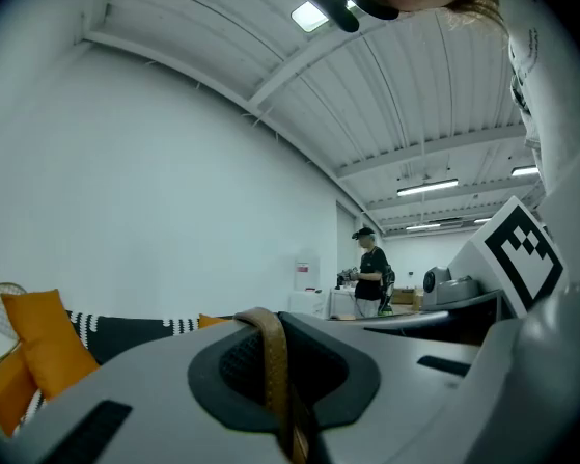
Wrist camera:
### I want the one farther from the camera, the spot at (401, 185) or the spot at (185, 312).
the spot at (401, 185)

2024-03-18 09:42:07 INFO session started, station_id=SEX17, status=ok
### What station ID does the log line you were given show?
The station ID is SEX17.

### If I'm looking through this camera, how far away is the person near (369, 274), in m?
about 1.68 metres

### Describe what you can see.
I see a large white-walled room with a metal ceiling and long lights, a person in a dark cap and shirt standing in the background, orange cushions on the left, a black-and-white marker on the right, and a grey surface with a tan strap up close.

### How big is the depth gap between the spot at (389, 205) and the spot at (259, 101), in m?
about 2.42 metres

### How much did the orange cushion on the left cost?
I can't tell its price from the picture.

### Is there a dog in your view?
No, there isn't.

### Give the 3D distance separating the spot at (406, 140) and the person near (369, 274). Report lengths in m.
about 2.08 metres

